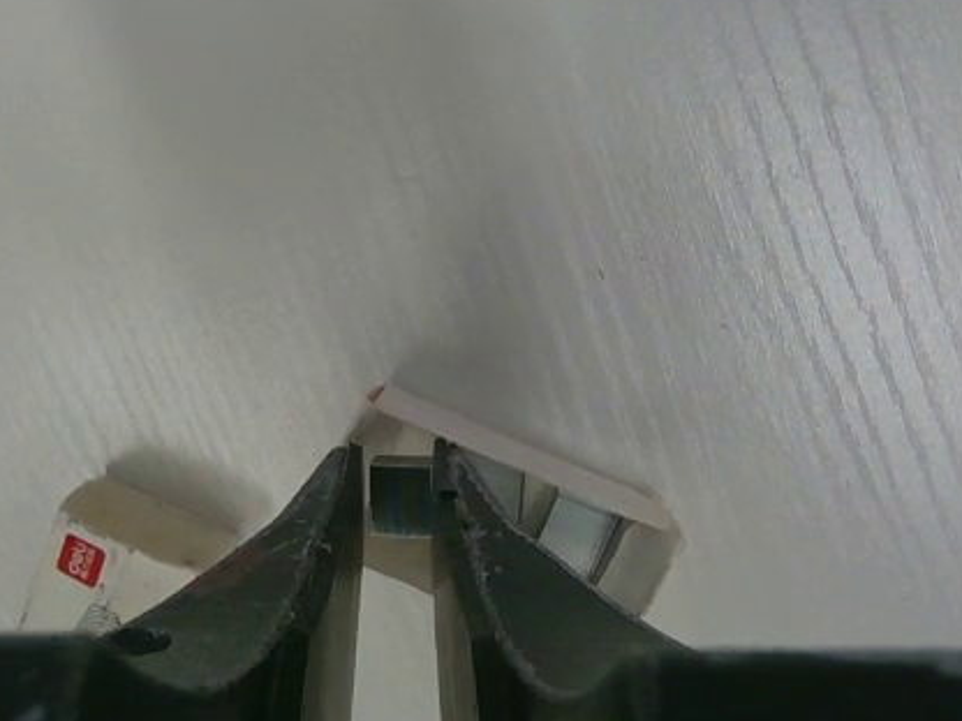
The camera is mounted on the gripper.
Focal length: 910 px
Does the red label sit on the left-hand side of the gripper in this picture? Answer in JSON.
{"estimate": true}
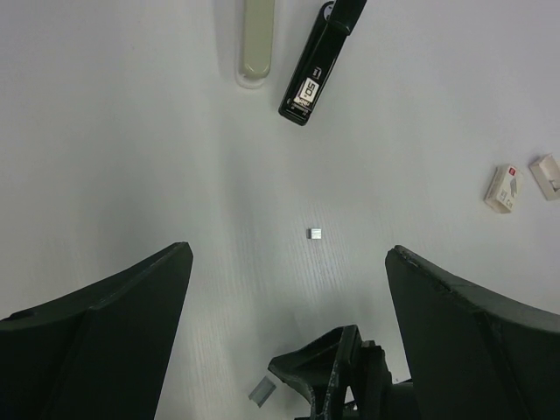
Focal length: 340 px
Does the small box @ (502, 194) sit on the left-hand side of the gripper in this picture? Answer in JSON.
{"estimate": false}
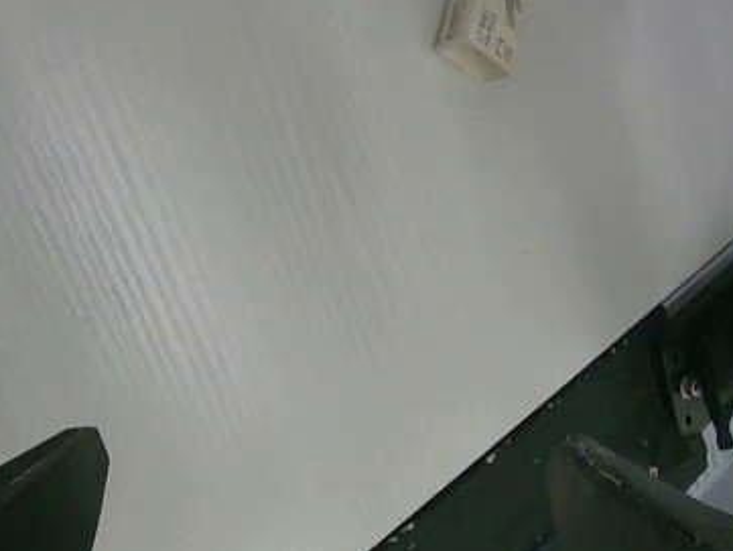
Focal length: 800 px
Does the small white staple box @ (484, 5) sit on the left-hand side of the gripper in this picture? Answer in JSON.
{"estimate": false}
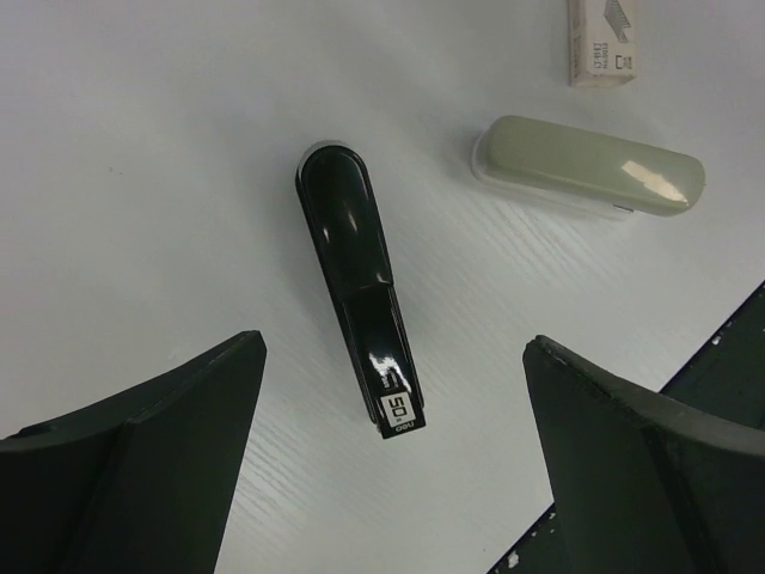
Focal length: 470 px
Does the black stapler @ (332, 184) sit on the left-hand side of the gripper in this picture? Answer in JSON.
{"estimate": true}
